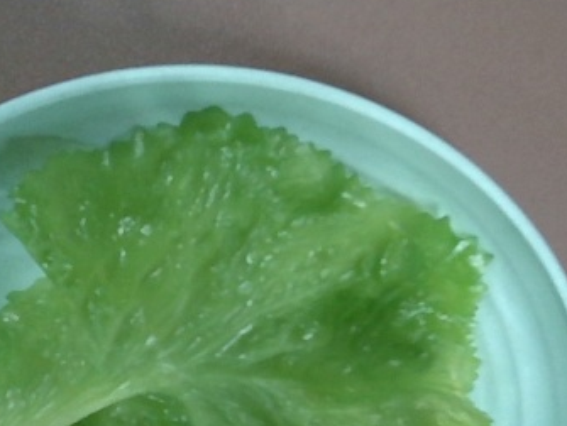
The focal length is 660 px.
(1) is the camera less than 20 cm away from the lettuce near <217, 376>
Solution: Yes.
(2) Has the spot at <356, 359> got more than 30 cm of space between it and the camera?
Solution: No.
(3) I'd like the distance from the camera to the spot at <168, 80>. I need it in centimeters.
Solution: 14.1
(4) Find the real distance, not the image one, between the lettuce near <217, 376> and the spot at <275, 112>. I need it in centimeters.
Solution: 6.3
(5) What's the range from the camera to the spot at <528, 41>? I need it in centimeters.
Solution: 17.3
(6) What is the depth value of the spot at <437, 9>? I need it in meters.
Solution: 0.170
